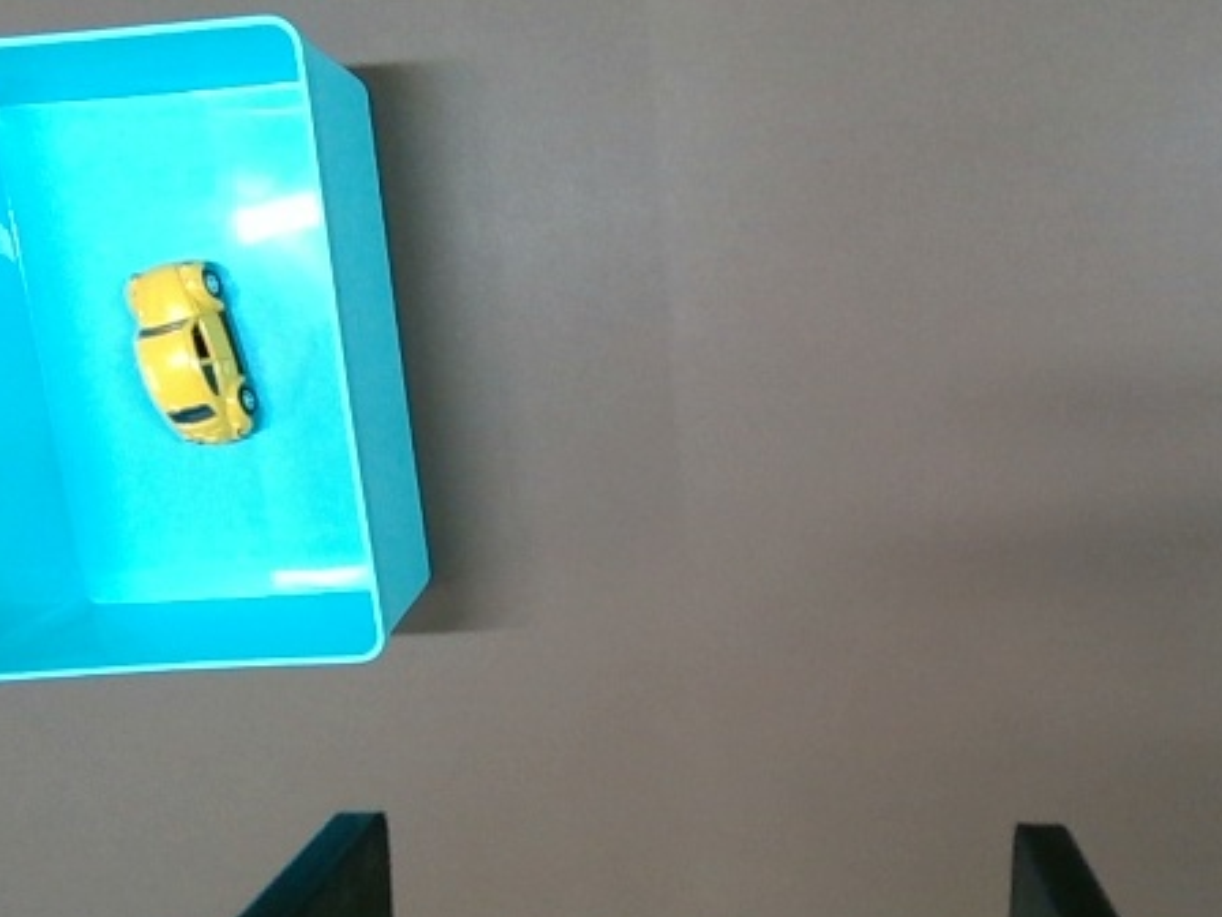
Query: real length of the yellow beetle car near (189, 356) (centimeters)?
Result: about 10.4 cm
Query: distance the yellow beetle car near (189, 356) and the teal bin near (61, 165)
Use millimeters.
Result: about 141 mm
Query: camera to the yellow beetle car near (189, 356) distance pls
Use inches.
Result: about 23.2 in
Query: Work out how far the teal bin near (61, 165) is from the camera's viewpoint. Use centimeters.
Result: about 60.6 cm
